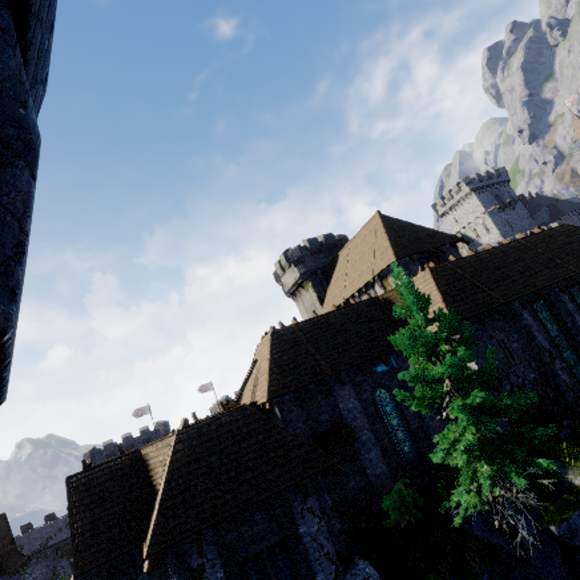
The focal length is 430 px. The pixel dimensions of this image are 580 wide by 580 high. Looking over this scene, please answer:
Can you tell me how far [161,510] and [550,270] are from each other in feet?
74.1

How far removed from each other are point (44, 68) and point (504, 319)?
23.6 metres

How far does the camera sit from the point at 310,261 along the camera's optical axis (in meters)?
47.5

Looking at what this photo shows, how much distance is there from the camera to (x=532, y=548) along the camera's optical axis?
47.9ft

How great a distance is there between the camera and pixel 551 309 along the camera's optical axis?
23.3 meters

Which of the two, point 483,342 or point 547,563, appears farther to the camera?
point 483,342

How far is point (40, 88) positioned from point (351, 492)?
20801mm

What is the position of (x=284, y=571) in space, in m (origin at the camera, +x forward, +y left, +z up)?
(15.63, 0.27, -9.47)

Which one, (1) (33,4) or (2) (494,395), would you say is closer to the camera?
(1) (33,4)

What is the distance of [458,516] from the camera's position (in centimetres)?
1459

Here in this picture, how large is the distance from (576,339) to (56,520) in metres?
64.9

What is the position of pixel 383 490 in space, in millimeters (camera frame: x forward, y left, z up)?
(20392, -4119, -8797)

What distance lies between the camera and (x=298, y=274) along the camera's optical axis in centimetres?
4781

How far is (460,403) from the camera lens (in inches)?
539

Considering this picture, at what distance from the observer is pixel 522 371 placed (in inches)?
846

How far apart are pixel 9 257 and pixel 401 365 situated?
75.4 ft

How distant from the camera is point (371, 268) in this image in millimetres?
36223

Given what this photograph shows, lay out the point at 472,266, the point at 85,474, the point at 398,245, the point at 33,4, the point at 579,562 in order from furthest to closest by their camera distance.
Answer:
the point at 398,245 > the point at 472,266 > the point at 85,474 > the point at 579,562 > the point at 33,4

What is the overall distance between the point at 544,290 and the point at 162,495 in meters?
21.0

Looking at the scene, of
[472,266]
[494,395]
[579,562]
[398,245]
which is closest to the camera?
[579,562]

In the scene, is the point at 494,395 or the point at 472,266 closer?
the point at 494,395

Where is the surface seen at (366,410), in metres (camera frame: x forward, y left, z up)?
(21.64, -3.64, -5.68)

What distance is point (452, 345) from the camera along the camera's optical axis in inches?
677
